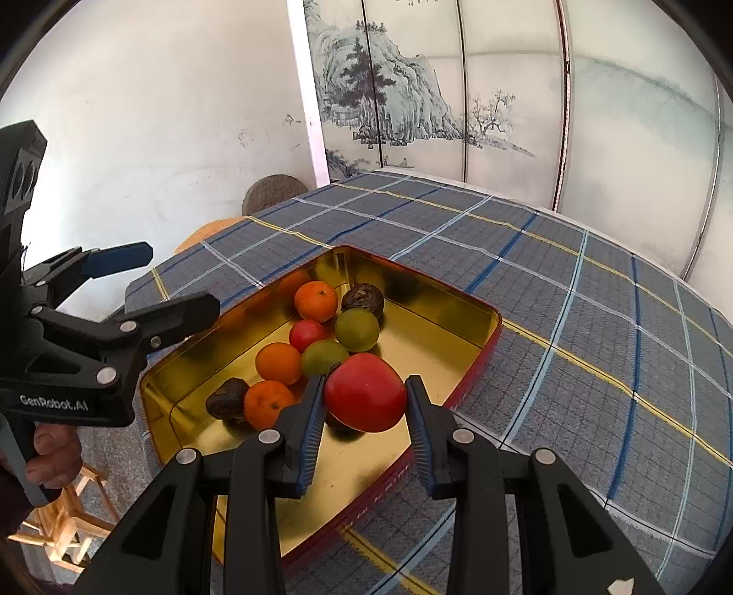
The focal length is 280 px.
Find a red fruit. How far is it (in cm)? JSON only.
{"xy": [306, 331], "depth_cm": 22.1}
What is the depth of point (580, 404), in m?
0.168
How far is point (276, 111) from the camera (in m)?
1.324
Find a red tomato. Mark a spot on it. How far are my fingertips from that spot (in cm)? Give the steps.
Where the fingertips would meet: pixel (366, 388), depth ~ 12.9 cm
Red tomato: pixel (365, 393), depth ~ 10.2 cm
Forward = object depth - fingertip depth = 10.2 - 12.9 = -2.7 cm
Right of the fingertips ~ -0.1 cm
Down from the fingertips ~ -0.6 cm
Straight-line distance = sqrt(forward**2 + right**2 + down**2) = sqrt((-2.7)**2 + (-0.1)**2 + (-0.6)**2) = 2.8 cm
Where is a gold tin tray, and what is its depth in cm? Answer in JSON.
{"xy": [439, 333], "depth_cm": 24.0}
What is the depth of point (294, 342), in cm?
22.1
